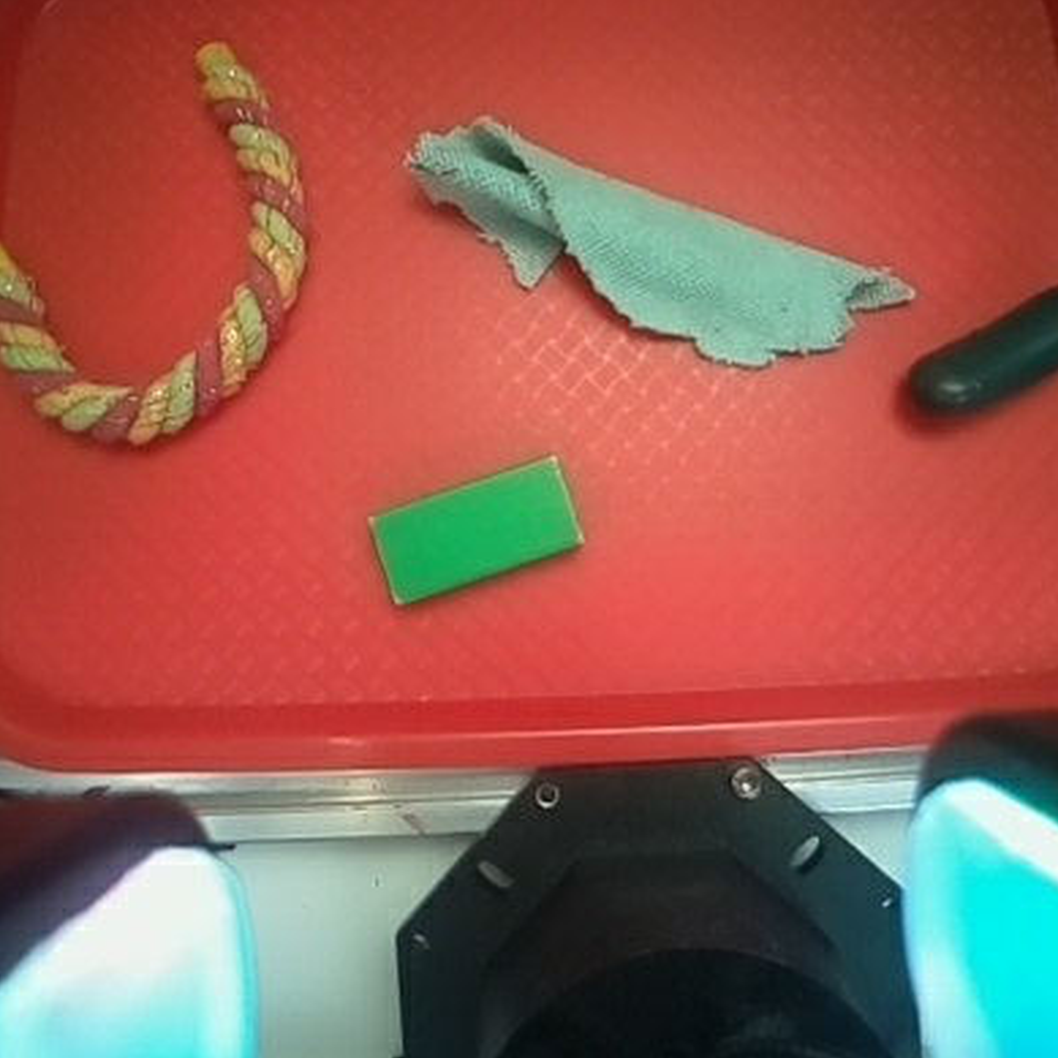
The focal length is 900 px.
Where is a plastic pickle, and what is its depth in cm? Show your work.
Pixel: (1007, 352)
Endpoints: (996, 323), (1031, 387)
Size in pixels = √((1031 − 996)² + (387 − 323)²) = 73 px
Actual size ≈ 2.4 cm
Depth = focal length × actual size ÷ size in pixels = 900 × 2.4 ÷ 73 = 29.6 cm
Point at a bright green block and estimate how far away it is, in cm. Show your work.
Pixel: (474, 529)
Endpoints: (382, 563), (571, 500)
Size in pixels = √((571 − 382)² + (563 − 500)²) = 199 px
Actual size ≈ 6.2 cm
Depth = focal length × actual size ÷ size in pixels = 900 × 6.2 ÷ 199 = 28.0 cm
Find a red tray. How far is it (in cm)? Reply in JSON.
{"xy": [575, 719], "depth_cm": 27.7}
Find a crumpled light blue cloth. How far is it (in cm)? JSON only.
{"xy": [670, 257], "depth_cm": 29.0}
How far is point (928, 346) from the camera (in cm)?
30.0
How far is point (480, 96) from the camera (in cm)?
30.1
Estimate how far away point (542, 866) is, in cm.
26.6
